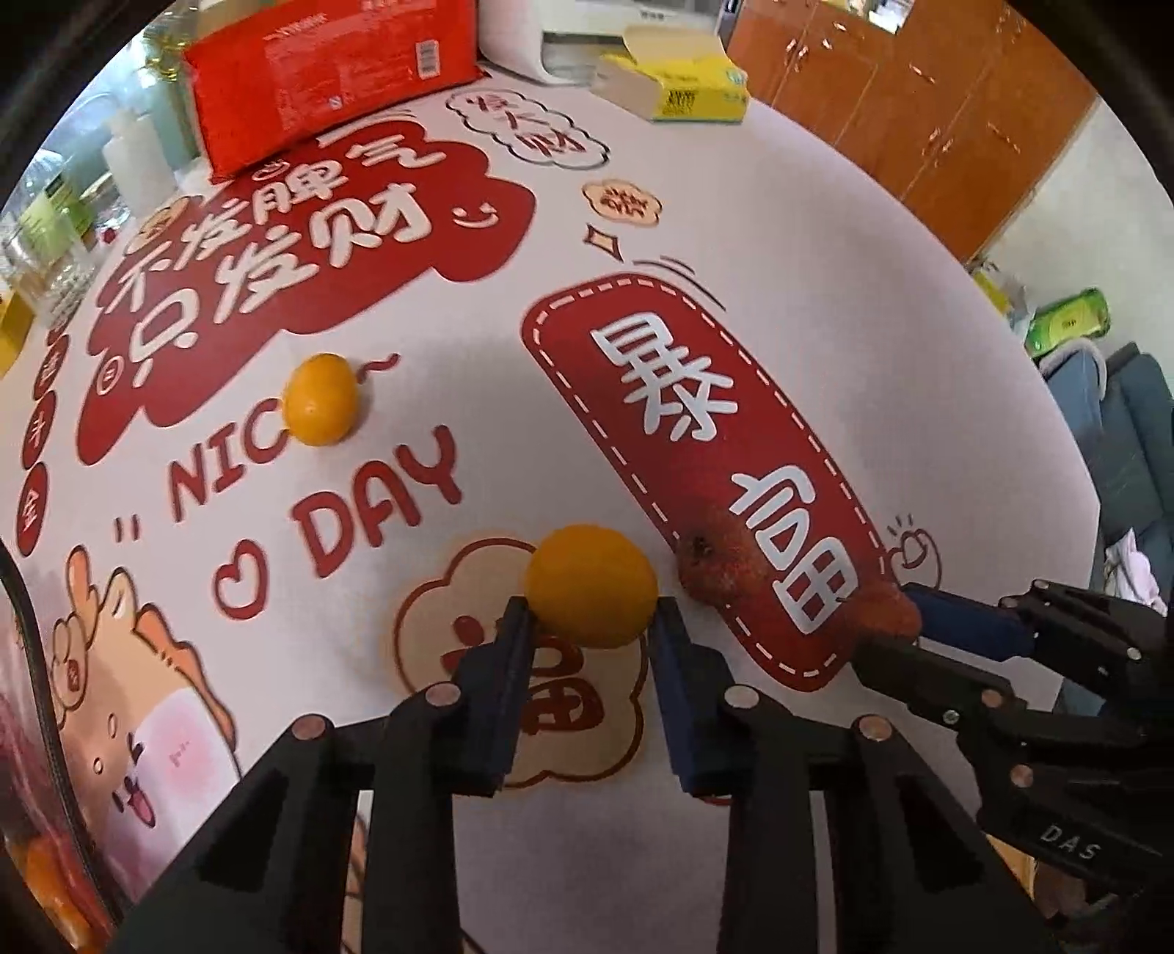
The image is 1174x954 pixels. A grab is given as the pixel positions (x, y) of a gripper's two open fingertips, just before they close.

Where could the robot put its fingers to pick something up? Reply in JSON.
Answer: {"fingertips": [[671, 500], [740, 629]]}

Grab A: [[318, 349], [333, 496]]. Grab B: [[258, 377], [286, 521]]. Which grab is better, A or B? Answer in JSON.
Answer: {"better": "A", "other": "misses"}

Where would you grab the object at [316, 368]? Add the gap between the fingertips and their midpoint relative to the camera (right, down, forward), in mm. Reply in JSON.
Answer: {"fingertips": [[274, 455], [385, 374]], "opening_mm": 56, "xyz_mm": [-100, -33, 155]}

